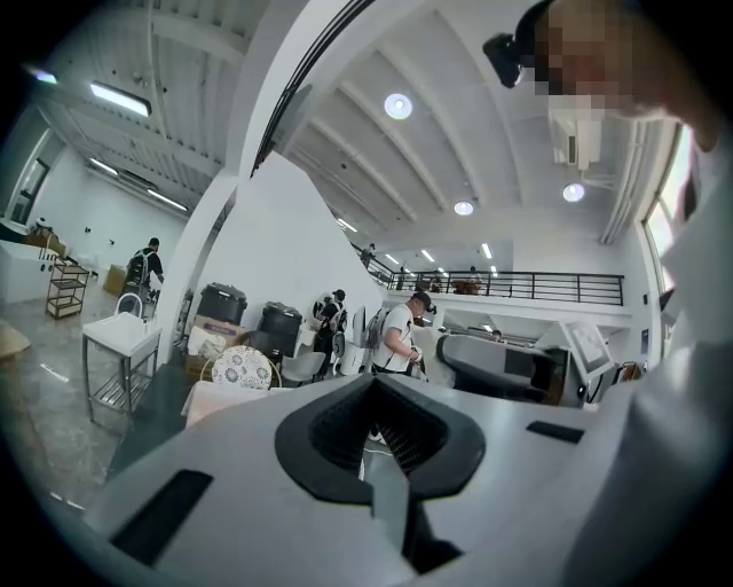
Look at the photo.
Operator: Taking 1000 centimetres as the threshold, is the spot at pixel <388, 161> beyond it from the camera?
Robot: no
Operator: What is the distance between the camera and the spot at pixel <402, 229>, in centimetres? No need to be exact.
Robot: 750 centimetres
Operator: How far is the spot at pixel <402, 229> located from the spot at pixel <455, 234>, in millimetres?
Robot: 2396 millimetres
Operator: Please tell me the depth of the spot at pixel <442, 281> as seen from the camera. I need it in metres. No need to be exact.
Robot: 6.15 metres
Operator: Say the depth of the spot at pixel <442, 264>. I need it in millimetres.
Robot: 8354 millimetres
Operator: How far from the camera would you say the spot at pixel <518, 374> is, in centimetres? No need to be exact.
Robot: 10 centimetres
